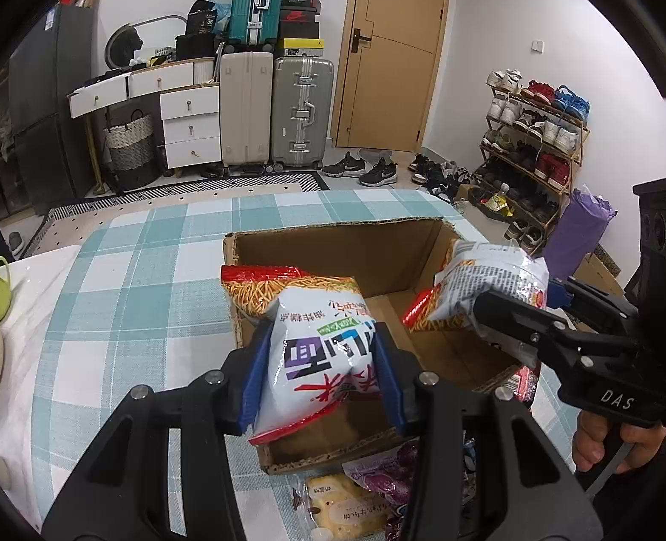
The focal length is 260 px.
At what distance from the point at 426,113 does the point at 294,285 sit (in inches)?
101.77

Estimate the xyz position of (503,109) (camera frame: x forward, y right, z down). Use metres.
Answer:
(1.105, 1.051, -0.953)

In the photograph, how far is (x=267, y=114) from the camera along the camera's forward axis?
4.174 ft

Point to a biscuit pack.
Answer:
[352, 503]

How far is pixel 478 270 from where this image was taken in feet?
0.44

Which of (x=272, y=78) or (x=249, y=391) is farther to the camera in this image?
(x=272, y=78)

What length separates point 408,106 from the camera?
194.2cm

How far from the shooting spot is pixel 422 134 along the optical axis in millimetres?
2185

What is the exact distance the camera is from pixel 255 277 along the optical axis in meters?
0.13

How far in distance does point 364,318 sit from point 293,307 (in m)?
0.03

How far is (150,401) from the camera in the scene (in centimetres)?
5.7

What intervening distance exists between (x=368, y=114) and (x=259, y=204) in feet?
6.44

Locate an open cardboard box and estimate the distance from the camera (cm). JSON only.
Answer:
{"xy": [331, 253], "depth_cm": 21.4}

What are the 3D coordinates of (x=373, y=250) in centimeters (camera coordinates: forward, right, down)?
(22.8, 3.5, -1.7)

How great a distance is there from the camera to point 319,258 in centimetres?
21.4

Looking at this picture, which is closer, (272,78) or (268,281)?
(268,281)

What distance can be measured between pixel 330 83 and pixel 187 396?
1603 mm

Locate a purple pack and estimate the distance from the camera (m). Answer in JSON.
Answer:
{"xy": [386, 465], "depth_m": 0.133}

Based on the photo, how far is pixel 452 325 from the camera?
14.4 centimetres

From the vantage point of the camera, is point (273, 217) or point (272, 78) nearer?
point (273, 217)
